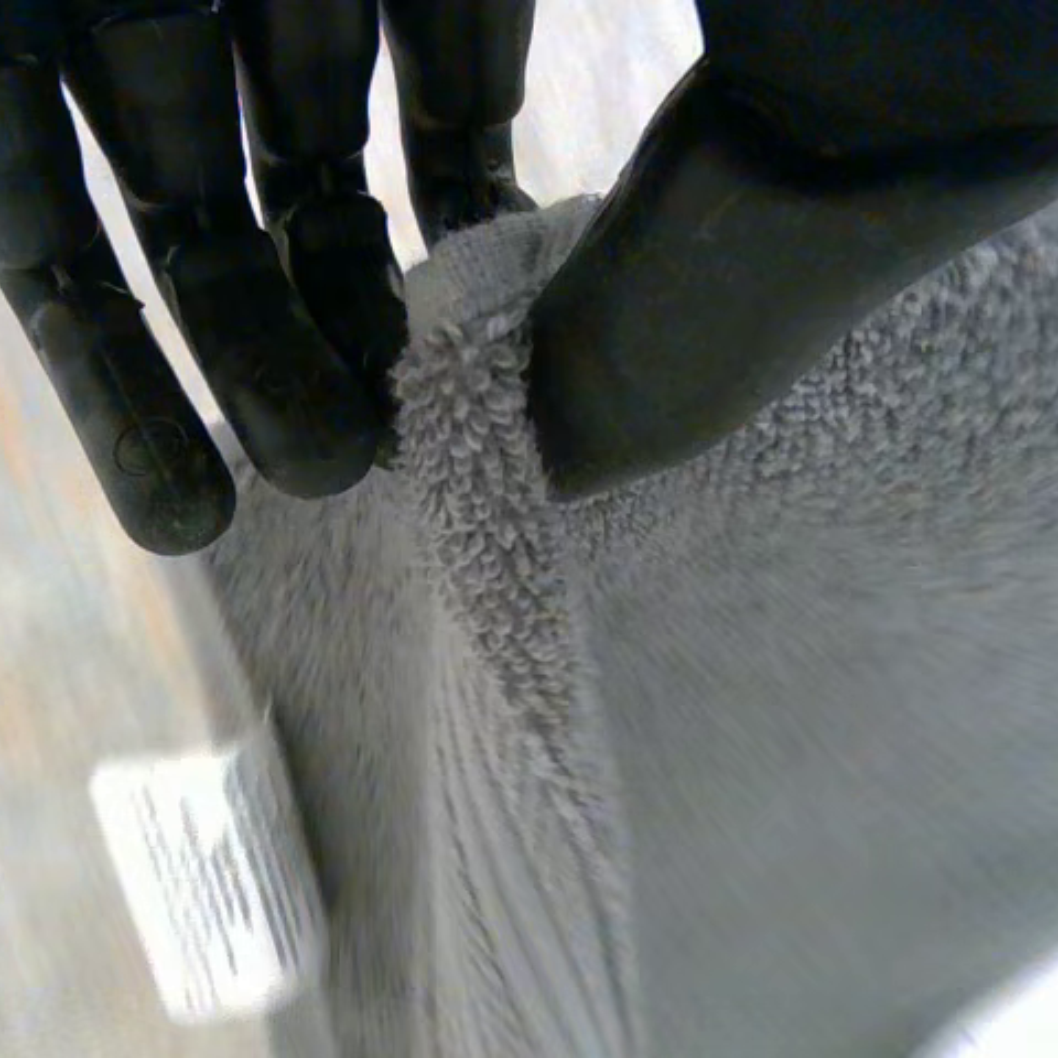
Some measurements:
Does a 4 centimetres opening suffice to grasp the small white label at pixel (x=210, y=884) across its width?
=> no
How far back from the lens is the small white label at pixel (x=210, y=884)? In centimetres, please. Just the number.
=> 48.5
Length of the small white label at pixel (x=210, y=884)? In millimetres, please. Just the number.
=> 147
